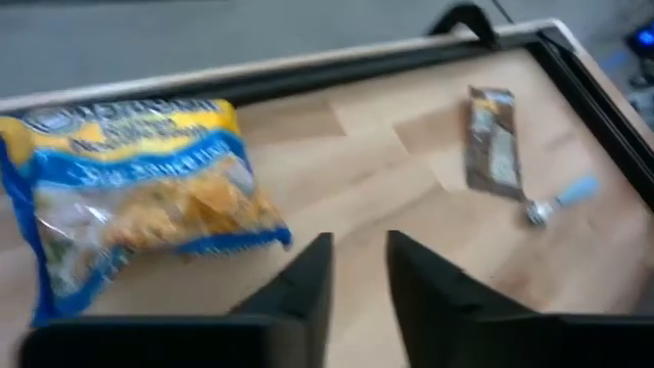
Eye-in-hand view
the snack packet at pixel (128, 178) side relative to gripper (left/right)	left
measured fingertip distance to the brown packet at pixel (494, 177) (mm)	282
the snack packet at pixel (128, 178) distance from lens (mm)	159
